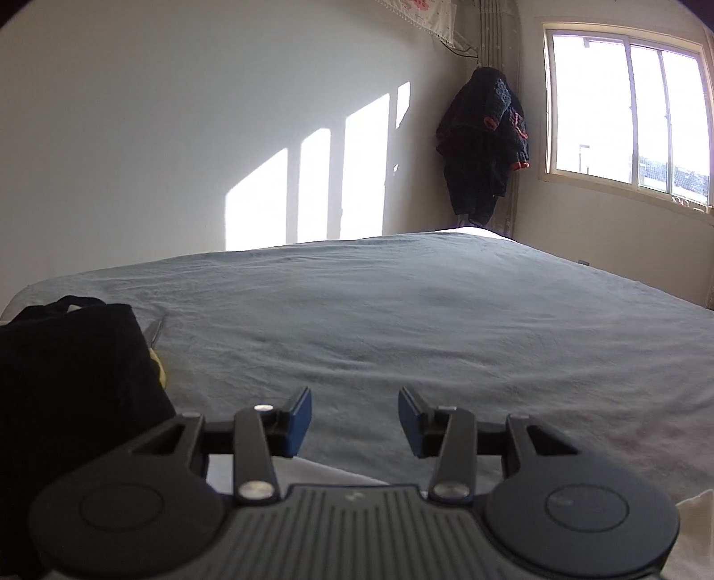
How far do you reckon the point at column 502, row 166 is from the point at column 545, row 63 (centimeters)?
102.5 cm
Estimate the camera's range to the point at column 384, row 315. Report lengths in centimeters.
50.7 cm
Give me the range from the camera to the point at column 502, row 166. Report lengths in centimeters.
185.6 cm
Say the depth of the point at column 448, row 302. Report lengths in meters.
0.581 m
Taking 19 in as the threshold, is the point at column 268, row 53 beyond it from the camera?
yes
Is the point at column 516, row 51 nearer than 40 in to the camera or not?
no
